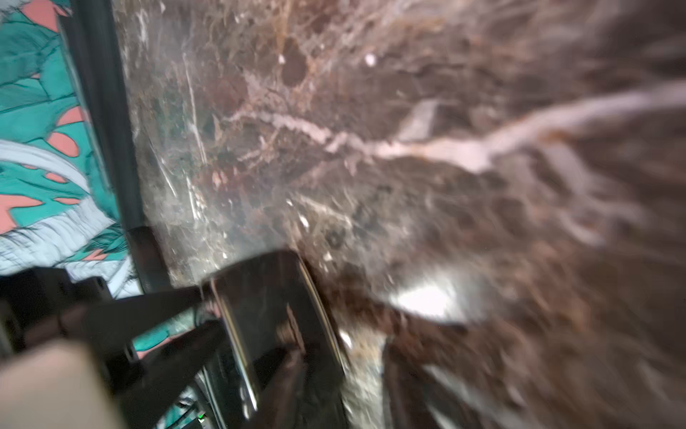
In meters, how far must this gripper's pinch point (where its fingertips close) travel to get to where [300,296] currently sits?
0.029

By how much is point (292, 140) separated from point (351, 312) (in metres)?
0.076

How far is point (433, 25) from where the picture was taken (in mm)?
60

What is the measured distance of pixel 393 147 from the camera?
75 millimetres

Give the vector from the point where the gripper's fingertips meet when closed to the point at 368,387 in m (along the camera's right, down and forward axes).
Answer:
(0.013, 0.020, 0.014)

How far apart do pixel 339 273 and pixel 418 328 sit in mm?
38

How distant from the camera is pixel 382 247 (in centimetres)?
8.7

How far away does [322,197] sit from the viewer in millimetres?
103

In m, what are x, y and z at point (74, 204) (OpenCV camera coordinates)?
(-0.566, -0.031, 0.512)

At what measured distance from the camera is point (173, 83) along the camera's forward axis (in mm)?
195

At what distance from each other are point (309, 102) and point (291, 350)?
9.1cm

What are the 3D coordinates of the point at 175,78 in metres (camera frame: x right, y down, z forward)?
(-0.129, -0.104, 0.189)

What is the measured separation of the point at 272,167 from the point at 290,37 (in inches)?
2.10

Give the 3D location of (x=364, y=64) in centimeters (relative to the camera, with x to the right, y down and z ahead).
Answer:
(0.8, -4.6, 7.6)

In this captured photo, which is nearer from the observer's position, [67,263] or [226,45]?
[226,45]

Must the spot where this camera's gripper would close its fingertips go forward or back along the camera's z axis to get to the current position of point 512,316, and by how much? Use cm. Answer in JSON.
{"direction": "back", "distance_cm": 3.3}

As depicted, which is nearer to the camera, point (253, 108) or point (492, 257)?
point (492, 257)

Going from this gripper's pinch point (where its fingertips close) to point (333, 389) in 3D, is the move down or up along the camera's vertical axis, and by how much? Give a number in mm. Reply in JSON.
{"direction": "down", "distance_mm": 19}

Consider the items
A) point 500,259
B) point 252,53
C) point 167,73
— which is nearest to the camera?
point 500,259

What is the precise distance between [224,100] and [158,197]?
0.261 m

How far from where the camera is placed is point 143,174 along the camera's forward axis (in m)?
0.368

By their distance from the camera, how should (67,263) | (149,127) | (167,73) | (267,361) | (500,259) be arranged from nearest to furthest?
(500,259) < (267,361) < (167,73) < (149,127) < (67,263)

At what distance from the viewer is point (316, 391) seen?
0.097 metres

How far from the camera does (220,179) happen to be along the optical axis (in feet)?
0.565

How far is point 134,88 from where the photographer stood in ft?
0.943

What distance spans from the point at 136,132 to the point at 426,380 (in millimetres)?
436
